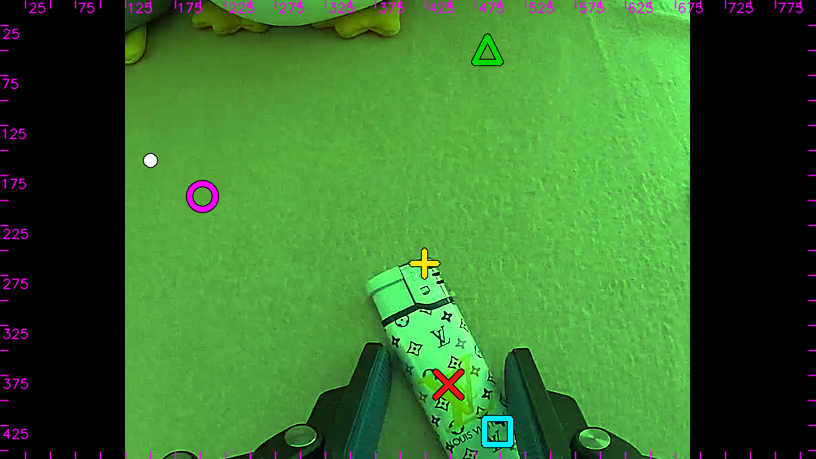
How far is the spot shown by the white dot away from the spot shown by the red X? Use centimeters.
14.3
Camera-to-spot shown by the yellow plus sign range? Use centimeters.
12.8
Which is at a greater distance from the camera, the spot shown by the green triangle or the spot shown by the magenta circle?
spot shown by the green triangle
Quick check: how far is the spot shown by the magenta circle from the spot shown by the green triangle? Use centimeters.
13.6
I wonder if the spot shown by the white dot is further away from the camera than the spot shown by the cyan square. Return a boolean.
True
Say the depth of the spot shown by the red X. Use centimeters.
11.4
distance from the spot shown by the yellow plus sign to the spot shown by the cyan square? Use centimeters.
5.5
